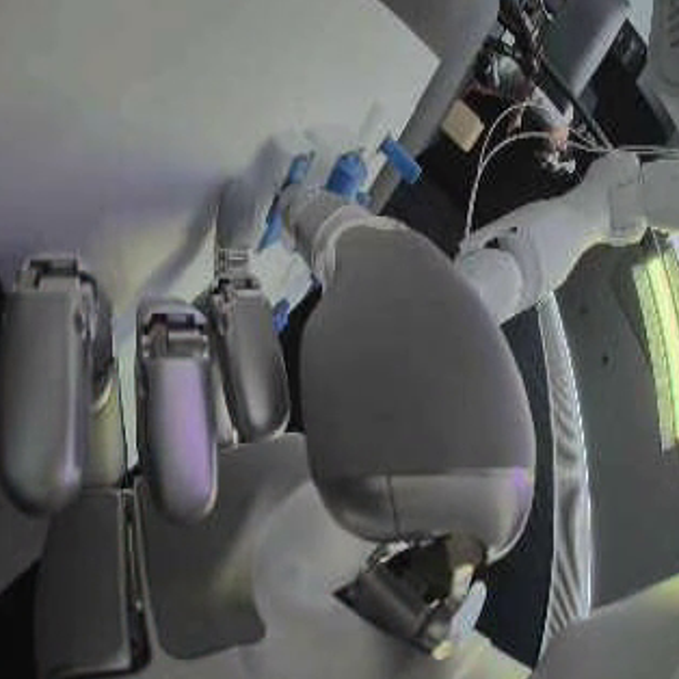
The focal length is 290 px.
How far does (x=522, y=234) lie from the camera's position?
0.370 metres

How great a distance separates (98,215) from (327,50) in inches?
4.17

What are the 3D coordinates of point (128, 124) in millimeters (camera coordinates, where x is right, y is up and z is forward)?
(-53, 43, 52)

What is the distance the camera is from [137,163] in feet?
0.203

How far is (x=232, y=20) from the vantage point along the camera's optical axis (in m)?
0.055

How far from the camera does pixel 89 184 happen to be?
52mm

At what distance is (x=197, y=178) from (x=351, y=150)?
9.1 cm

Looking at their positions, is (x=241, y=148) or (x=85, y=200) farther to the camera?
(x=241, y=148)

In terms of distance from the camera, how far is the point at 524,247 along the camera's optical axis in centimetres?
36.8

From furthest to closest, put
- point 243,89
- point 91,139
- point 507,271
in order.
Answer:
point 507,271 → point 243,89 → point 91,139

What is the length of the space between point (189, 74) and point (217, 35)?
12 mm

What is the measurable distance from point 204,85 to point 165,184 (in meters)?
0.030

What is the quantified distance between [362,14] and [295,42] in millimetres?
47

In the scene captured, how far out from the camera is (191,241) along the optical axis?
0.110m

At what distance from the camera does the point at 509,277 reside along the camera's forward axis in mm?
362

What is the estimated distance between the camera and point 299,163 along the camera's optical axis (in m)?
0.121

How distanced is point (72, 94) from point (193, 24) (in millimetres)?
34

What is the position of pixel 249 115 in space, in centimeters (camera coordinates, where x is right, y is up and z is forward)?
(-3.2, 6.6, 9.0)

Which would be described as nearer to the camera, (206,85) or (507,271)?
(206,85)

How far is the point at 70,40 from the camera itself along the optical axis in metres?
0.026

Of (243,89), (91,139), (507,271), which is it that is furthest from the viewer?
(507,271)

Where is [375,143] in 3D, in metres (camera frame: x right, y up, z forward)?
(0.036, 0.134, 0.230)
